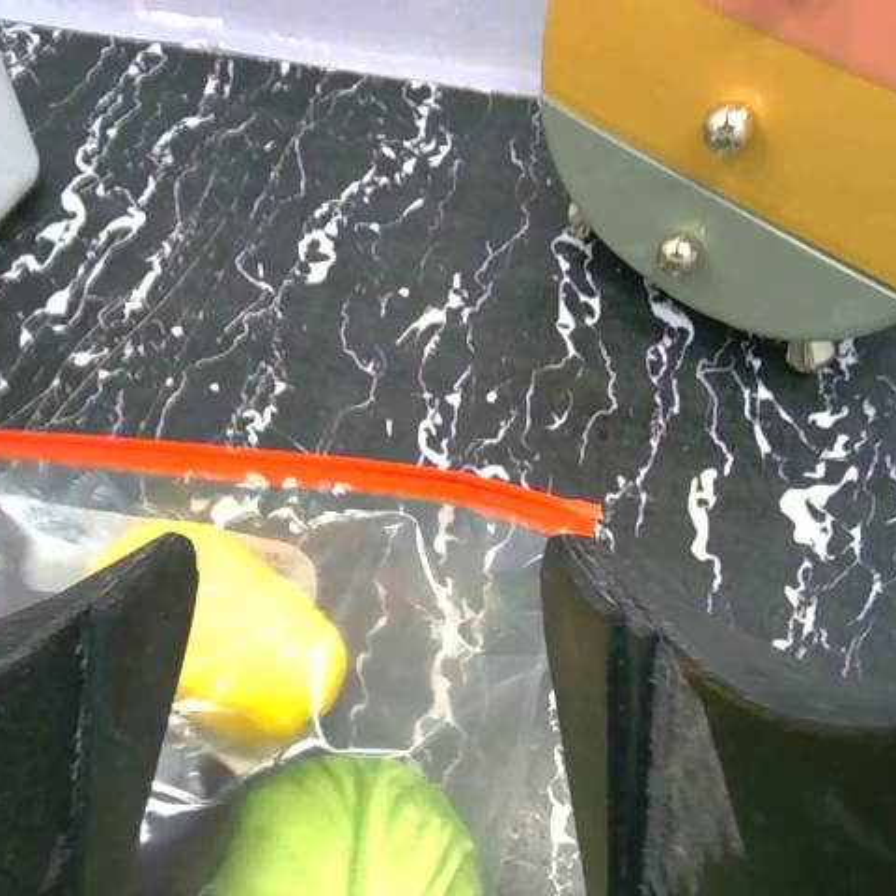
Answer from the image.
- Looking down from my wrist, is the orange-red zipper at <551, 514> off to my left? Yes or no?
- No
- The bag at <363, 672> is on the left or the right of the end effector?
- Left, no doubt.
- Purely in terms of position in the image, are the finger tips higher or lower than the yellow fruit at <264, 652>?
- The finger tips are higher in the image.
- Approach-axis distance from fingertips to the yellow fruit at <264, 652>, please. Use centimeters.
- Roughly 5.5 cm.
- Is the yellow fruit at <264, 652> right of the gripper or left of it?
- Pretty sure it's left.
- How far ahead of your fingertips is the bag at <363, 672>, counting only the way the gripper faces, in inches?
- Estimated 3.1 in.
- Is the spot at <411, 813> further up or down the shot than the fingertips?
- The spot at <411, 813> is further down in the shot.
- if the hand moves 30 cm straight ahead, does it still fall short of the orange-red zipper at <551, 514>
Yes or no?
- No
